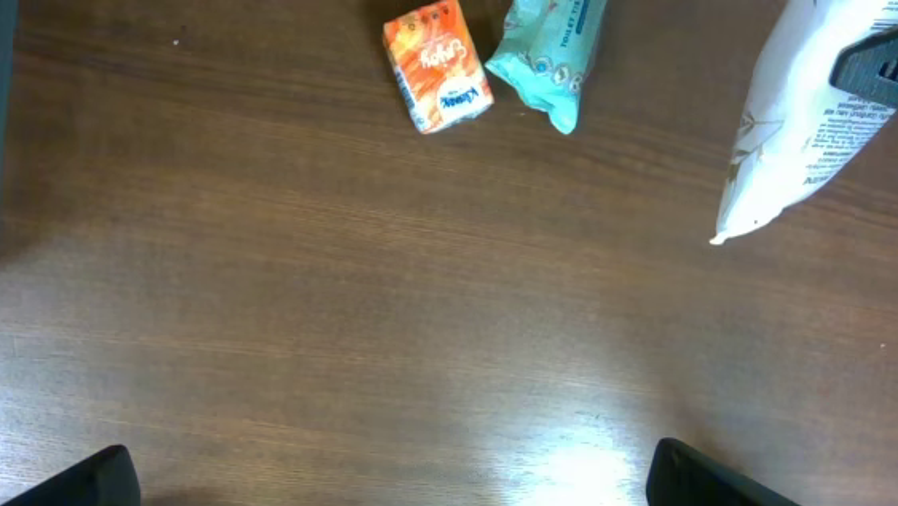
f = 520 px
Does the direction the gripper faces take it within 30 mm of the orange carton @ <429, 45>? Yes or no? Answer: no
Measure the sideways offset of the packet @ <807, 125> from the jaws. Answer: right by 195 mm
Robot self-check: advance 400 mm in gripper direction; still short of the packet @ <807, 125>? Yes or no? Answer: no
How far is the packet @ <807, 125> from the tool's pointing line, up or down, in the wrist camera image? Answer: up by 35 mm
After going 630 mm forward, am I still short of the orange carton? Yes or no? Answer: no
